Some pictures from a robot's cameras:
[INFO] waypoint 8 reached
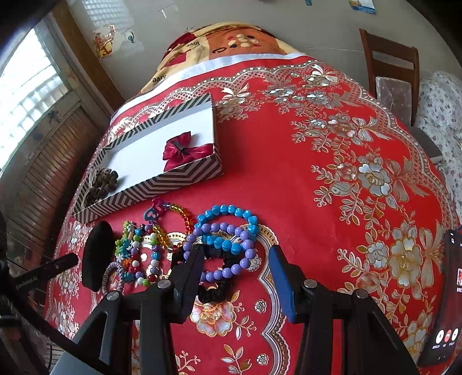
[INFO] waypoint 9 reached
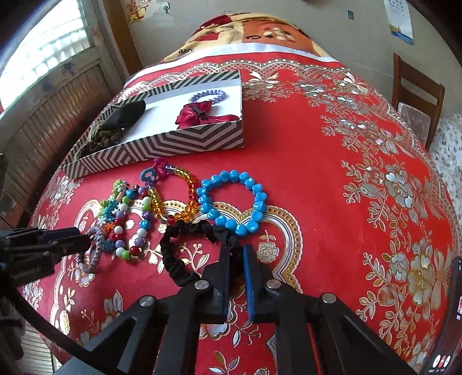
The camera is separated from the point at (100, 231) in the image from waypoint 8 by 203 mm.
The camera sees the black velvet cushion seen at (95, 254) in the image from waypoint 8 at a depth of 191 mm.
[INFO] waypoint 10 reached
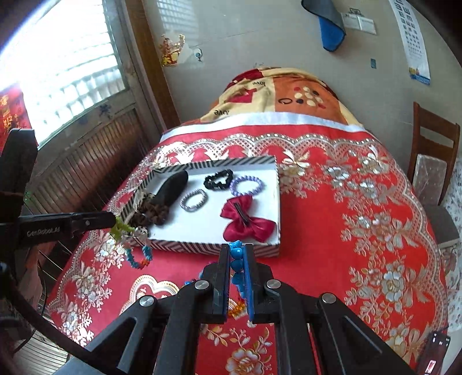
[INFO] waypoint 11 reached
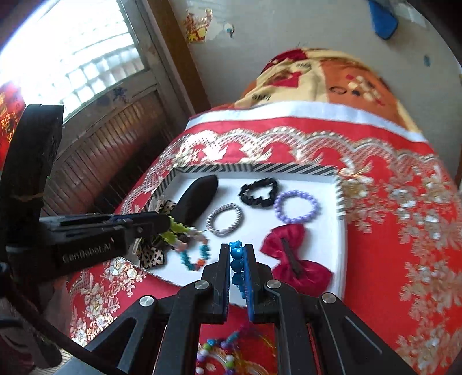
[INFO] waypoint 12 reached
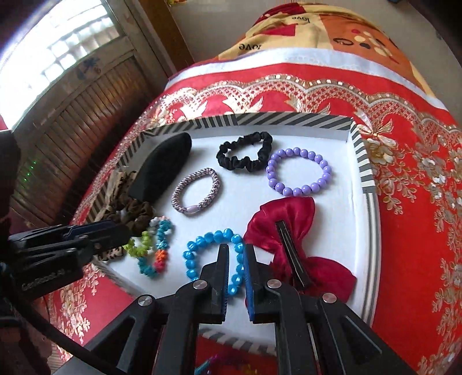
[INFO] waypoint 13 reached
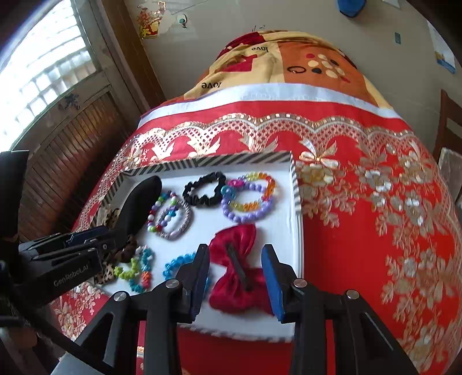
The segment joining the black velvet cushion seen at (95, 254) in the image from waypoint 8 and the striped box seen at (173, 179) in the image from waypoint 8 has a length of 160 mm.
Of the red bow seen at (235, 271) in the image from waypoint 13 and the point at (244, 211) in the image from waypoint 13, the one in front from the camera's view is the red bow seen at (235, 271) in the image from waypoint 13.
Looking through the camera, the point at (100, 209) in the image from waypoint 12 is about 214 mm away.
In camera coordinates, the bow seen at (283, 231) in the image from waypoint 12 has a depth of 126 mm.
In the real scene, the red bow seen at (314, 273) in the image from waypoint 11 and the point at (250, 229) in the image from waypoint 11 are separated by 114 mm, point to point.
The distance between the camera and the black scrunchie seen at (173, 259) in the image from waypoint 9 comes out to 127 mm.
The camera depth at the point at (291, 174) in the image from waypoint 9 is 163 mm.
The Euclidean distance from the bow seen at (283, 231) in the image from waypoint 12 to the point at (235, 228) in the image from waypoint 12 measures 50 mm.
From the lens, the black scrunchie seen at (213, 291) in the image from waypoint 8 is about 146 mm away.
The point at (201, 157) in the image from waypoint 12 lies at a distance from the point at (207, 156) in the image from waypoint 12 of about 9 mm.
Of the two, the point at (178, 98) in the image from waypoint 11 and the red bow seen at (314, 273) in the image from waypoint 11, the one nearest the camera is the red bow seen at (314, 273) in the image from waypoint 11.
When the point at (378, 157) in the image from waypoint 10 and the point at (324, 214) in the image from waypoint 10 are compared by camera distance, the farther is the point at (378, 157) in the image from waypoint 10.
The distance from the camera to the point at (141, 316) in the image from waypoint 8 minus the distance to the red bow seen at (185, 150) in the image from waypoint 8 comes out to -191 mm.
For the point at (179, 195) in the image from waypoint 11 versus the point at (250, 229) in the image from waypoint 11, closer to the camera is the point at (250, 229) in the image from waypoint 11.
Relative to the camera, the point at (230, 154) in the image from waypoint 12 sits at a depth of 214 mm.
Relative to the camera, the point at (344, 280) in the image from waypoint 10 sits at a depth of 192 mm.
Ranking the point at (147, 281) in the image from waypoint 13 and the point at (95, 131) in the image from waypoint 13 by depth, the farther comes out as the point at (95, 131) in the image from waypoint 13.
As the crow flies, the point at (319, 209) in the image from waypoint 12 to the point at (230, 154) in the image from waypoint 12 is 124 mm.
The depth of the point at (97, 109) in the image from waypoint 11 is 374 mm.
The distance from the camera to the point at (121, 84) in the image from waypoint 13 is 482 mm.
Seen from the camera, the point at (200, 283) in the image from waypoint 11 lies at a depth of 79 mm.
